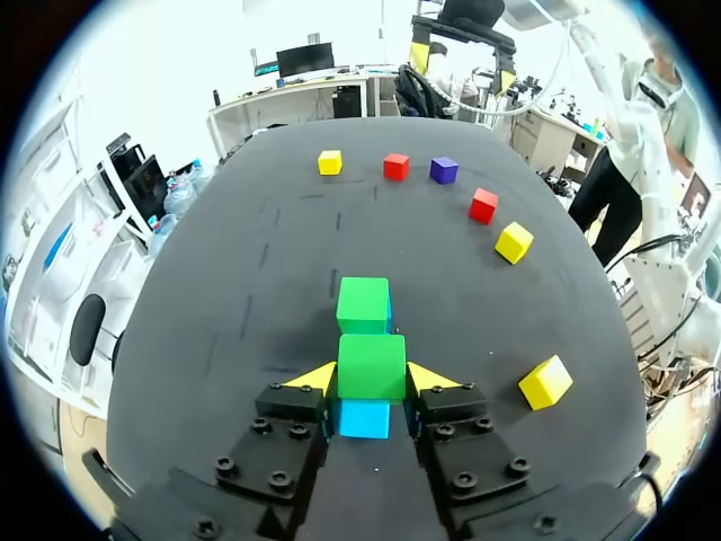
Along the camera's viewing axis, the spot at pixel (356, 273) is 231mm out.
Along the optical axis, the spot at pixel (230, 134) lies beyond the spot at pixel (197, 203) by 1851mm.
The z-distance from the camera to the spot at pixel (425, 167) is 358mm.
